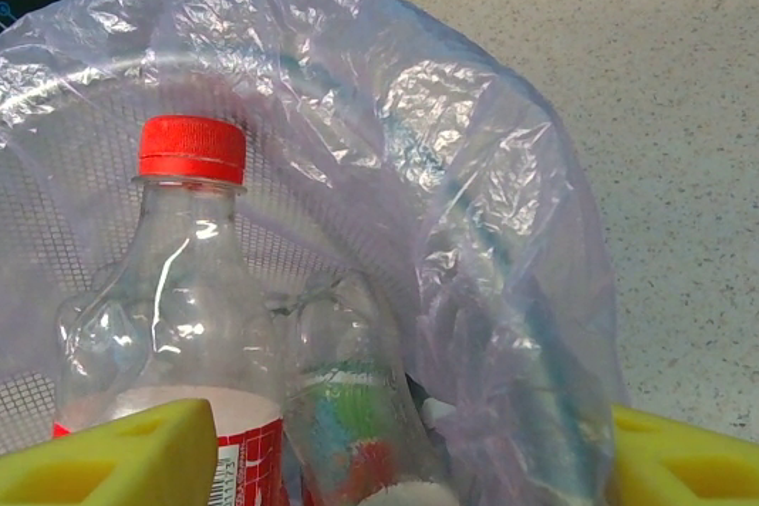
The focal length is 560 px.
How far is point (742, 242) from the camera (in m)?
0.338
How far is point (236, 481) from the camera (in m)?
0.146
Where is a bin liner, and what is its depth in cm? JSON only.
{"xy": [411, 164], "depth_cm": 9.4}
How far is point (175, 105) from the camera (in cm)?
15.6
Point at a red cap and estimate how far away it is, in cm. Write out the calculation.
Location: (181, 144)
Edge pixels: (141, 143), (244, 152)
Size in the image = √((244 − 141)² + (152 − 143)²) = 103 px
Real size ≈ 2.9 cm
Depth = focal length × real size / size in the image = 560 × 2.9 / 103 = 15.8 cm
